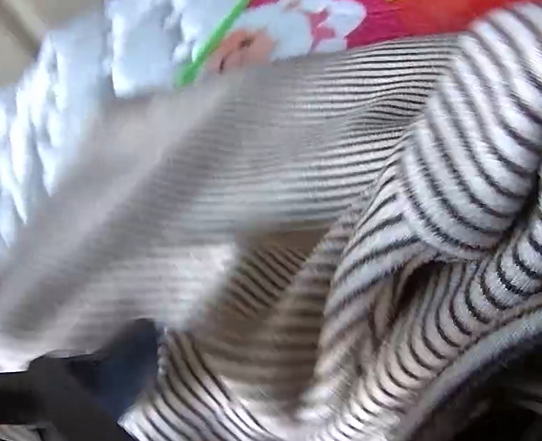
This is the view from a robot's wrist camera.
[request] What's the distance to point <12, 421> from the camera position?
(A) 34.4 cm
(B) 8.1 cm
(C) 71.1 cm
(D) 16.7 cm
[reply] B
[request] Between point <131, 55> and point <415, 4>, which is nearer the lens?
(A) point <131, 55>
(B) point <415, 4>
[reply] B
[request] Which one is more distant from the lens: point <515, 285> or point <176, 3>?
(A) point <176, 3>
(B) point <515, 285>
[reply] A
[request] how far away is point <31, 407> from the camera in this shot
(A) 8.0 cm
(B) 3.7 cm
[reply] A
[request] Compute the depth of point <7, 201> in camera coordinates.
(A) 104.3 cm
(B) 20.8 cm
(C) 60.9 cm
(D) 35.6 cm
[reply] D
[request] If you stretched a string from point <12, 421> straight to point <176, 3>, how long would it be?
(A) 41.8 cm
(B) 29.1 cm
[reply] A
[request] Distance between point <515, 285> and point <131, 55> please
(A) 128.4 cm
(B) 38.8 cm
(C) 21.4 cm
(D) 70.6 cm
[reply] B
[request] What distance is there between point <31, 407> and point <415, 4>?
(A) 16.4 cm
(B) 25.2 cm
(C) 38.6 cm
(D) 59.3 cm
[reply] B
